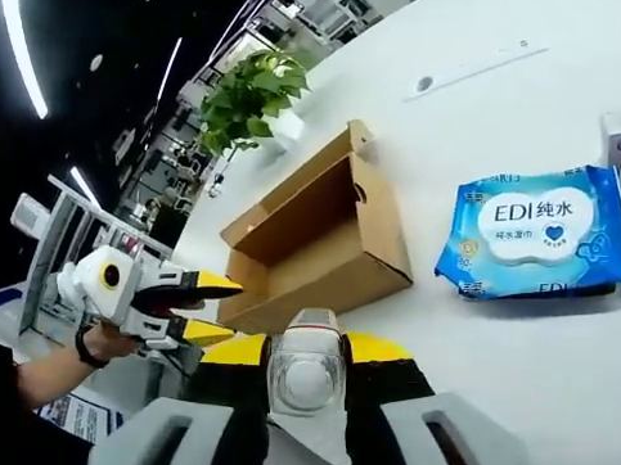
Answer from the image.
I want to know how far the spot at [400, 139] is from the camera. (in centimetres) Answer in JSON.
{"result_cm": 40.4}
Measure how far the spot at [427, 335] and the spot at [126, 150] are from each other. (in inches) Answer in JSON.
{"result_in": 240.2}
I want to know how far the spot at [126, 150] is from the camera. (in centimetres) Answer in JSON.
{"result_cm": 453.9}
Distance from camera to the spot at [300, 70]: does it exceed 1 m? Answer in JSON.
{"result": false}
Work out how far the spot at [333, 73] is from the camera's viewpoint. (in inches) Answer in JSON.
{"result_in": 32.4}
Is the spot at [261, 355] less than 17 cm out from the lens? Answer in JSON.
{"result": true}
